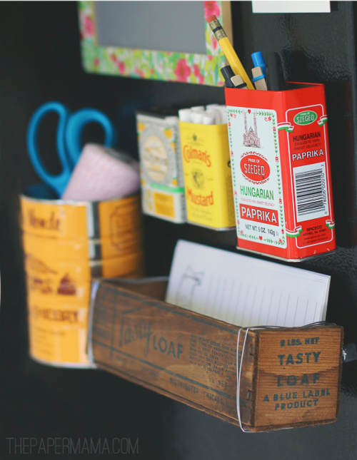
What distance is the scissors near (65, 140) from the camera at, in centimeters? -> I'd say 89.2 centimeters.
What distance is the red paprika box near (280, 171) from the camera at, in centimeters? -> I'd say 70.1 centimeters.
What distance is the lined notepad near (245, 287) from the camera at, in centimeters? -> I'd say 78.4 centimeters.
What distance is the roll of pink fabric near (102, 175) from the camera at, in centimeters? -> I'd say 86.1 centimeters.
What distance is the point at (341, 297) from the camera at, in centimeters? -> I'd say 73.8 centimeters.
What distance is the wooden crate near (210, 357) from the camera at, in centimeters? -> I'd say 73.5 centimeters.
